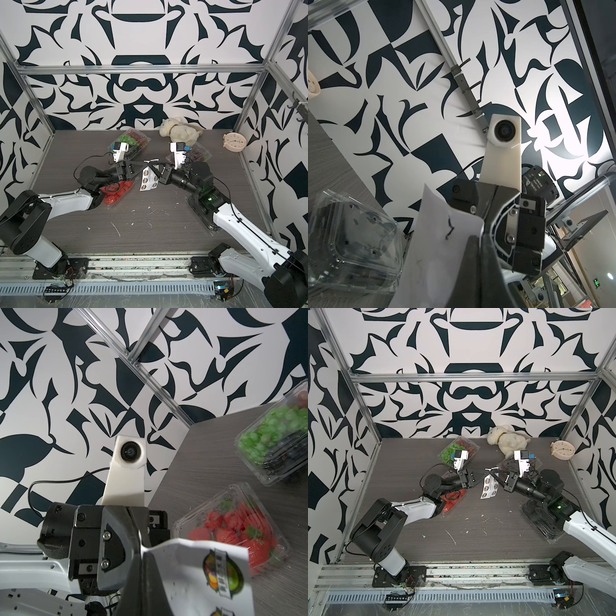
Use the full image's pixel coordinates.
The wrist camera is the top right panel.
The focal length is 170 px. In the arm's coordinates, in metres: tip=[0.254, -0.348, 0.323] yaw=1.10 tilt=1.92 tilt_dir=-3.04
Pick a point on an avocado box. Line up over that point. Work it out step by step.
Avocado box: pixel (350, 245)
Going straight down, the gripper lands at: (421, 287)
Error right in the image ≈ -0.065 m
Error up in the image ≈ 0.216 m
Image right, in the arm's axes = (cos(yaw), sin(yaw)) = (cos(1.10), sin(1.10)) = (0.454, 0.891)
Image up, in the arm's axes = (-sin(yaw), cos(yaw)) = (-0.891, 0.454)
Move = error right * image right + error up * image up = -0.065 * (0.454, 0.891) + 0.216 * (-0.891, 0.454) = (-0.222, 0.040) m
Goal = tip + move = (0.254, -0.348) + (-0.222, 0.040) = (0.032, -0.308) m
Length of the move = sqrt((-0.222)^2 + 0.040^2) = 0.226 m
Lined up before moving (within 0.02 m)? 0.226 >= 0.02, so no
